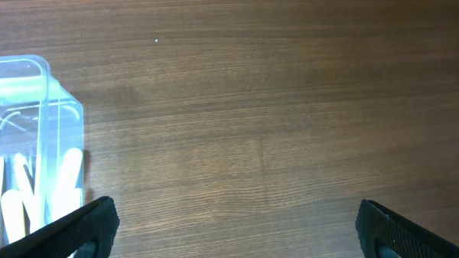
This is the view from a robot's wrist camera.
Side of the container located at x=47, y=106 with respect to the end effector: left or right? Left, as far as I can tell.
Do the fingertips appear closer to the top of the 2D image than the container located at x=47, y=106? No.
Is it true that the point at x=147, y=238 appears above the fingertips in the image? No.
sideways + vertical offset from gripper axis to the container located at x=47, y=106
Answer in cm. Shift 19.4 cm to the left and 2.1 cm down.
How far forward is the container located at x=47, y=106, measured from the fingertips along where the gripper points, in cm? That'd be 16.1 cm.
